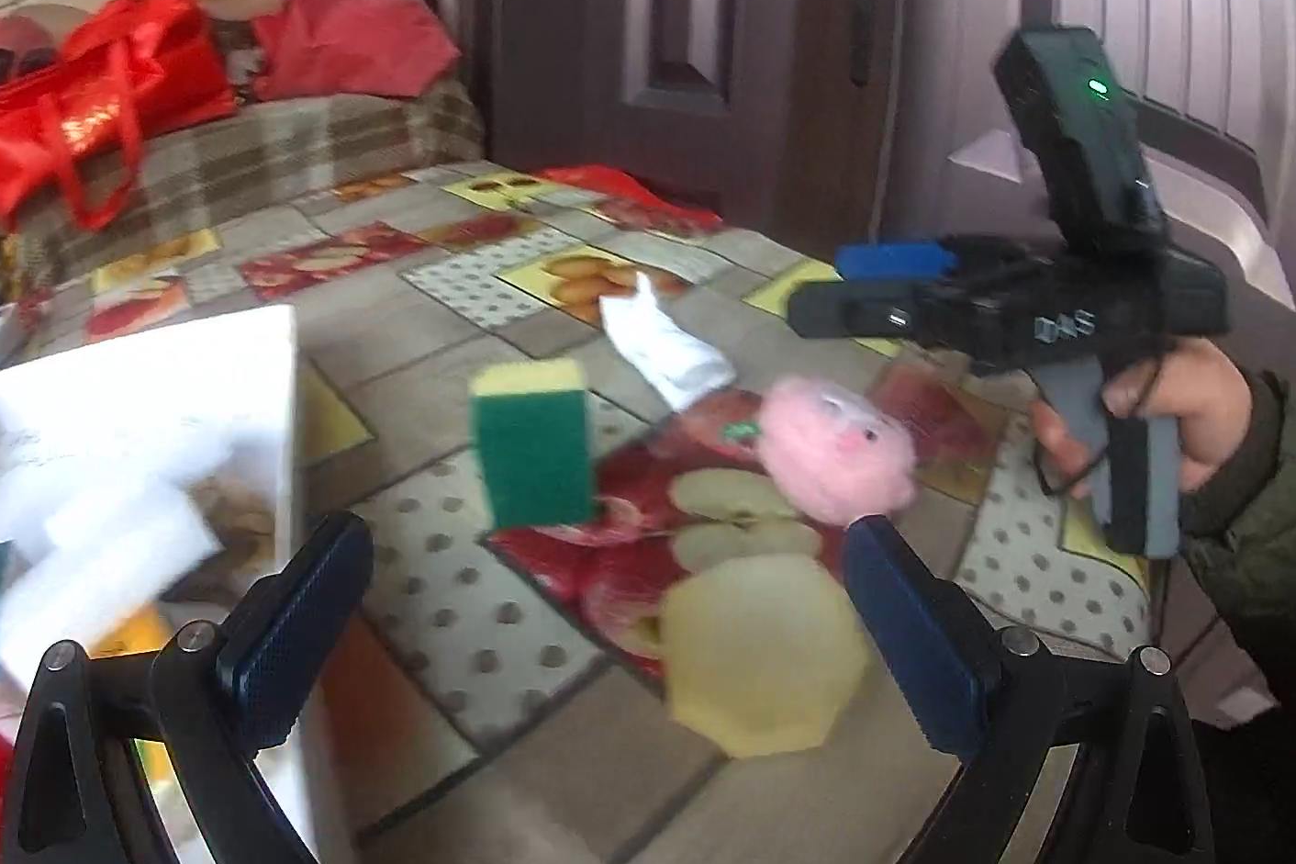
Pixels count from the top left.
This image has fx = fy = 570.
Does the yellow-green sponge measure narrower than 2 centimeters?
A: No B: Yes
A
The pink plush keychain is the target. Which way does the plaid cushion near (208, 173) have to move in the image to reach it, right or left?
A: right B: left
A
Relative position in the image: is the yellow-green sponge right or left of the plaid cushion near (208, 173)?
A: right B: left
A
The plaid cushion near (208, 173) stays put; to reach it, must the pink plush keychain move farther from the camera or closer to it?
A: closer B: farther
B
